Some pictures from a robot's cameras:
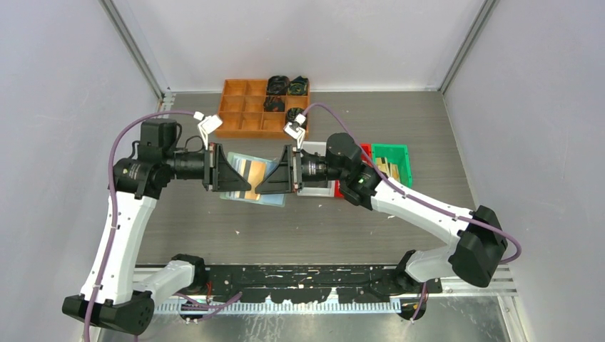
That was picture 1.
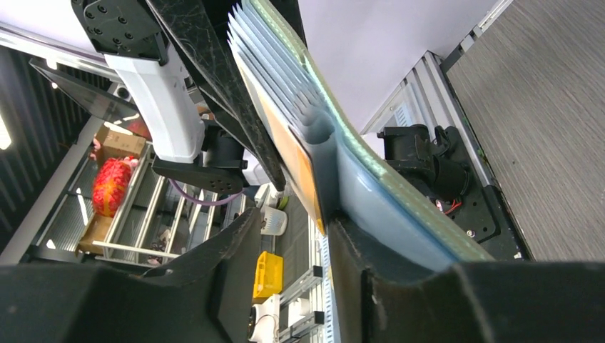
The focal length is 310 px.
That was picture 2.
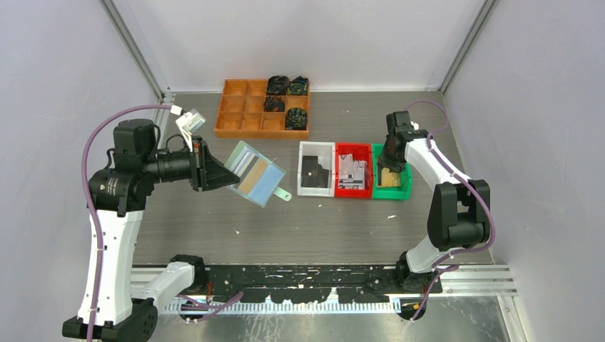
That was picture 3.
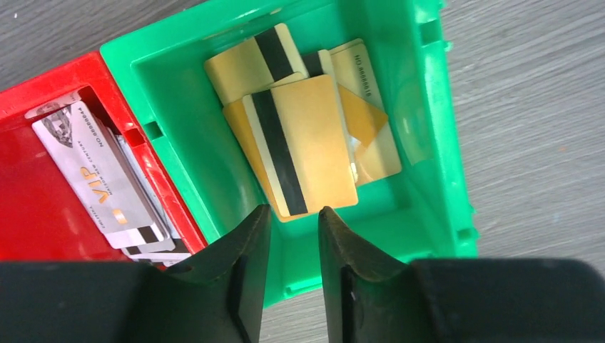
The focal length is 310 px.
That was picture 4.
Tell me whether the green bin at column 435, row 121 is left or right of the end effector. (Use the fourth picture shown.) right
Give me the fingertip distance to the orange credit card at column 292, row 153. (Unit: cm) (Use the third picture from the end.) 3.8
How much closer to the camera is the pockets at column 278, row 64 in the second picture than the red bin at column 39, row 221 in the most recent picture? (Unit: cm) 7.5
